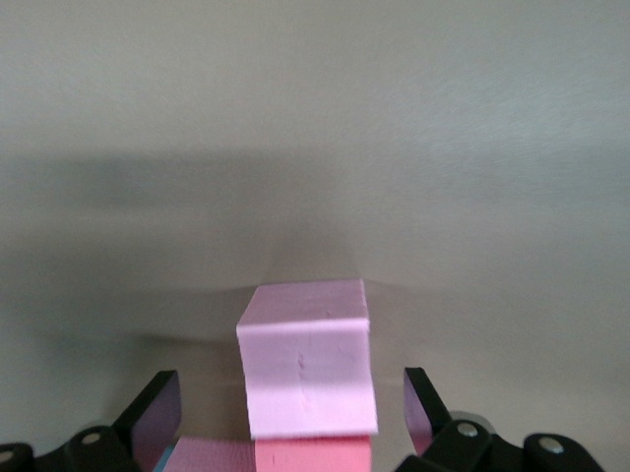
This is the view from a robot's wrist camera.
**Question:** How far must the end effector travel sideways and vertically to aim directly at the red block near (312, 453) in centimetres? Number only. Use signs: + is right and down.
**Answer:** (1, 5)

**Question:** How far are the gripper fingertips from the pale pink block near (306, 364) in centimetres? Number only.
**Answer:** 2

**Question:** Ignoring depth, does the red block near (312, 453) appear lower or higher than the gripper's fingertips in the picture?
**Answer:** lower

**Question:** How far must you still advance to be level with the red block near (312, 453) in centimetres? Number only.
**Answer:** 2

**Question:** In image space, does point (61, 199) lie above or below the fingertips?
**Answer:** above

